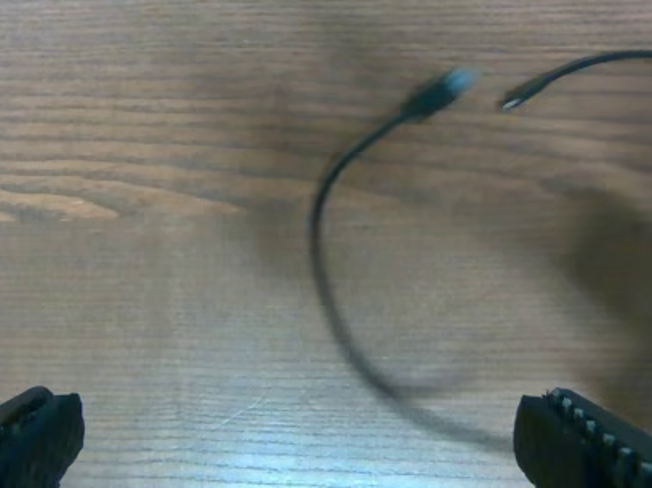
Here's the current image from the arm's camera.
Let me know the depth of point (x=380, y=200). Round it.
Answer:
12 in.
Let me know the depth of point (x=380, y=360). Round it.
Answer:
11 in.
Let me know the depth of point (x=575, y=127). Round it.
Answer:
12 in.
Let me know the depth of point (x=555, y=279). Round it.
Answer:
11 in.
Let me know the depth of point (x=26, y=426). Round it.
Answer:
3 in.
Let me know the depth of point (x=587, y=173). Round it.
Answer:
12 in.
